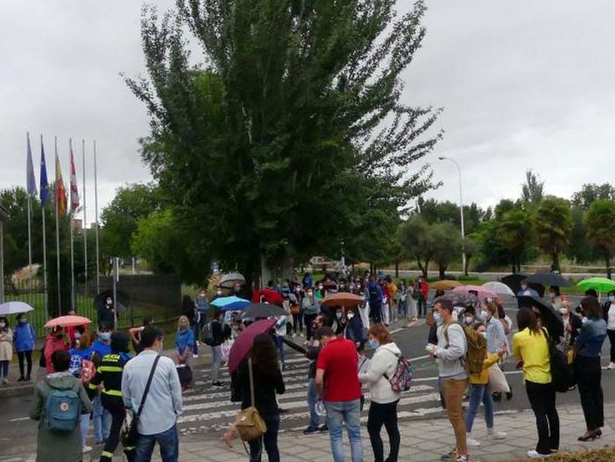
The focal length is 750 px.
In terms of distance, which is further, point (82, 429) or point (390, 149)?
point (390, 149)

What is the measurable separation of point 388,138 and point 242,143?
4.64 metres

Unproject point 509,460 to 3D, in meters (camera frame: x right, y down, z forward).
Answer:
(2.11, 2.40, 7.79)

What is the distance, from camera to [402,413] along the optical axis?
11052 millimetres

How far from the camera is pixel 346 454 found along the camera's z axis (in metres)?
8.35

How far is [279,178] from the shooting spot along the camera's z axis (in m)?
20.9

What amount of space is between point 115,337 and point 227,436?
2.24m

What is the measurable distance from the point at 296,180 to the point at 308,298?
3649 millimetres

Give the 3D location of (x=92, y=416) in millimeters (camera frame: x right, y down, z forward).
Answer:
(-2851, 2457, 10033)

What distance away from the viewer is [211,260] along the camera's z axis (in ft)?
100

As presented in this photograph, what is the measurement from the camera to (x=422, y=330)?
24.3 meters

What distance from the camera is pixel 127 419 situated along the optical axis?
9.68 metres

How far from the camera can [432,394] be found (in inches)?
492

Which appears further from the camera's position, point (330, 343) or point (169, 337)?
point (169, 337)

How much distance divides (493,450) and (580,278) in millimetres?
41578

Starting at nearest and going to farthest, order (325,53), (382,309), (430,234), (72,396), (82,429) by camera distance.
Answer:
(72,396)
(82,429)
(325,53)
(382,309)
(430,234)

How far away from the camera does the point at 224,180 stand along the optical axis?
2113 cm

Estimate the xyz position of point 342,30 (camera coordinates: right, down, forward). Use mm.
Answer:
(963, -5423, 20503)

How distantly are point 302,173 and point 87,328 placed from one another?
1157cm

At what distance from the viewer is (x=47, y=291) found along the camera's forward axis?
2523 centimetres

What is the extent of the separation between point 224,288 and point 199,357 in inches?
167

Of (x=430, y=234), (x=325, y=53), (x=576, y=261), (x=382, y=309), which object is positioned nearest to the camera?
(x=325, y=53)

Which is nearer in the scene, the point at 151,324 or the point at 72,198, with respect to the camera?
the point at 151,324
